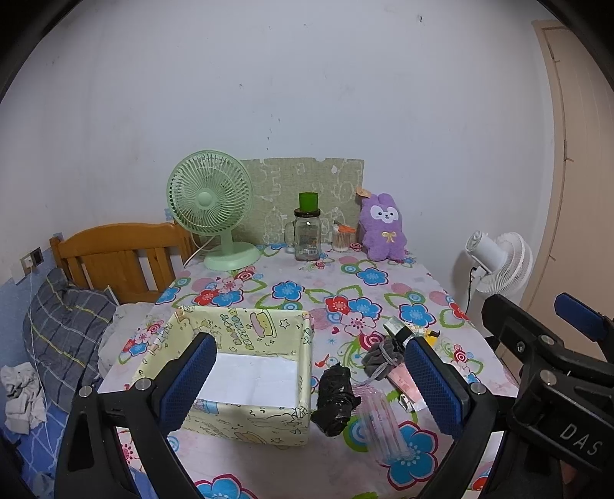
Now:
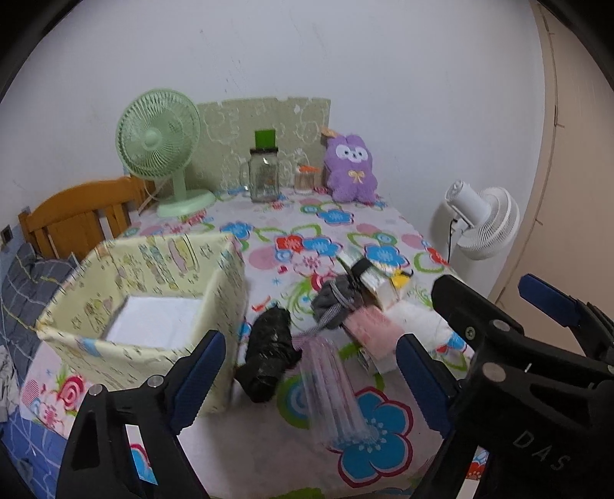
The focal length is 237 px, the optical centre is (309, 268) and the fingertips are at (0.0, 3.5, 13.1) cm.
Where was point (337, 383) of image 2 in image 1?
[387, 420]
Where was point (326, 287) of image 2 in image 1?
[376, 349]
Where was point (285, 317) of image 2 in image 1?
[347, 374]
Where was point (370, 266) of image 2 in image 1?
[411, 335]
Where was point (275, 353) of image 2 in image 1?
[345, 401]
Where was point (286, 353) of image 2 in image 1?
[351, 400]
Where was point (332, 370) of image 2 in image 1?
[383, 411]
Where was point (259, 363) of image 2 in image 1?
[337, 409]
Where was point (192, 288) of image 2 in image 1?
[267, 349]
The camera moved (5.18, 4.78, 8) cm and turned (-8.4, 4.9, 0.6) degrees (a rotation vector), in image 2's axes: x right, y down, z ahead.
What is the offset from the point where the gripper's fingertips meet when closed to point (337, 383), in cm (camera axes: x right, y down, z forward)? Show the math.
Match in image 1: (387, 420)
Lens distortion: too large to triangulate
Depth by eye ≈ 18.7 cm
Right of the camera ≈ 2.4 cm
Down from the camera ≈ 10.0 cm
Offset = (right, down, depth) - fingertips = (2.4, 10.0, 18.7) - (0.0, 3.5, 13.1) = (2.4, 6.5, 5.6) cm
Is that point where the fingertips would close? no
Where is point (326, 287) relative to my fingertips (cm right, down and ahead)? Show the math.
Match in image 1: (376, 349)
Lens distortion: too large to triangulate
Depth by eye ≈ 26.9 cm
Right of the camera = (x - centre x) × depth / focal length = (326 - 309) × 26.9 / 237 = 1.9 cm
Down from the camera = (y - centre y) × depth / focal length = (287 - 268) × 26.9 / 237 = 2.2 cm
Offset = (right, down, depth) - fingertips = (1.9, 2.2, 26.9) - (0.0, 3.5, 13.1) = (1.9, -1.3, 13.8) cm
Is that point where the fingertips would close? no
